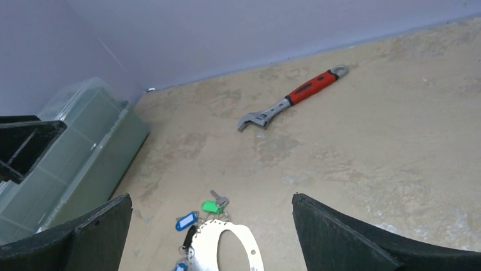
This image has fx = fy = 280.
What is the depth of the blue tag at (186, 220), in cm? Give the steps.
True size ~ 5.0 cm
Opposite edges: (175, 227), (197, 215)
Apparent size = sqrt((197 - 175)**2 + (227 - 215)**2) = 25 px
Distance from the camera = focal length * true size / apparent size = 280 * 5.0 / 25 = 56.0 cm
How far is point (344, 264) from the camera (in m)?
0.090
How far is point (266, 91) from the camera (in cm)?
66.0
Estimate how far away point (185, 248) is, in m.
0.489
